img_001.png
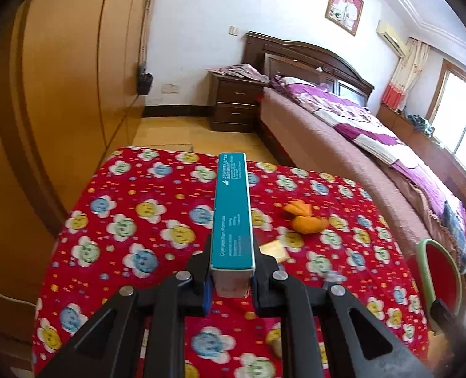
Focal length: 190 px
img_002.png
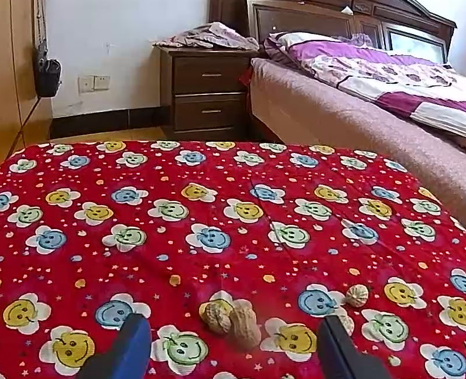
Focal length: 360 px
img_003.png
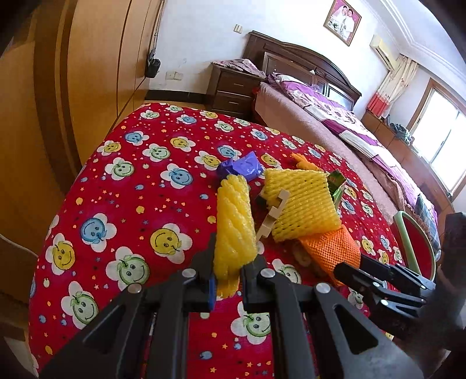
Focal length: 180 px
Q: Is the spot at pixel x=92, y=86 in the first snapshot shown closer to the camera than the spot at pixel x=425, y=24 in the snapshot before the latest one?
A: yes
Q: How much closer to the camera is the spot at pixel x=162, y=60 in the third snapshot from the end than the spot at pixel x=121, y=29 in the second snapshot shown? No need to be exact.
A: 43 cm
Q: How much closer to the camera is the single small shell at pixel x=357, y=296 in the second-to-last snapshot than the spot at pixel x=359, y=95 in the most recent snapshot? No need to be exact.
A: 182 cm
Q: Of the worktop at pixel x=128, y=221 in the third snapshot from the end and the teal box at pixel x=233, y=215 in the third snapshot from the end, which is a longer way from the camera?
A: the worktop
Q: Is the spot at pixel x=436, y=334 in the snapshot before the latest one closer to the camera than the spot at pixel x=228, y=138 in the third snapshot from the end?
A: yes
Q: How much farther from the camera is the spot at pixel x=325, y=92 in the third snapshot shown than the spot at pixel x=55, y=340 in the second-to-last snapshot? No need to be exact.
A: 168 cm
